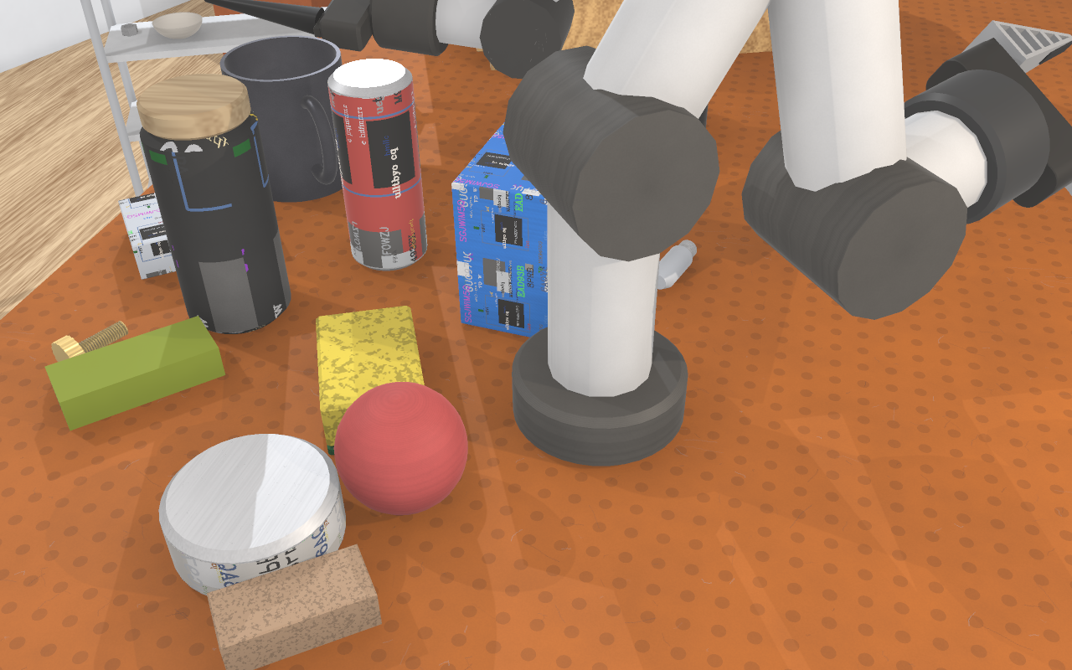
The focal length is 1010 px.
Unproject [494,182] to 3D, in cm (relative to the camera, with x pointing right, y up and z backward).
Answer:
(-2.4, 8.8, -58.7)

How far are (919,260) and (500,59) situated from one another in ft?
1.379

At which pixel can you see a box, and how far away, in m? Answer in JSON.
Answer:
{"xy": [294, 609], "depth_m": 0.446}

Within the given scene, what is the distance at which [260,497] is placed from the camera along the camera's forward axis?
483mm

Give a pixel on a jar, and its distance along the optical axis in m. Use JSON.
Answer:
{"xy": [215, 200], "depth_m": 0.580}

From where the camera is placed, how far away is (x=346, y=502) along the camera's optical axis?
527mm

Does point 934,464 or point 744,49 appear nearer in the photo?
point 934,464

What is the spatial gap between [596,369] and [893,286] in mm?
151

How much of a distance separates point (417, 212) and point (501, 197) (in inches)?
4.63

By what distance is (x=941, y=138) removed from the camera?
504 mm

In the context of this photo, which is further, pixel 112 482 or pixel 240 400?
pixel 240 400

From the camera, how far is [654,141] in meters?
0.439

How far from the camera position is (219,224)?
589 mm

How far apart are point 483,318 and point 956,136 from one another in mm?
291

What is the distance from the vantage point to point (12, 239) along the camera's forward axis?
2158mm

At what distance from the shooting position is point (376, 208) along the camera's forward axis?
2.183ft

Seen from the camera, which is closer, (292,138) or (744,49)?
(292,138)

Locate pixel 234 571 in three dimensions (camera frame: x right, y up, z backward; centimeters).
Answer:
(-13.7, -10.7, -46.0)

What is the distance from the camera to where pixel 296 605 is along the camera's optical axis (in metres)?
0.448
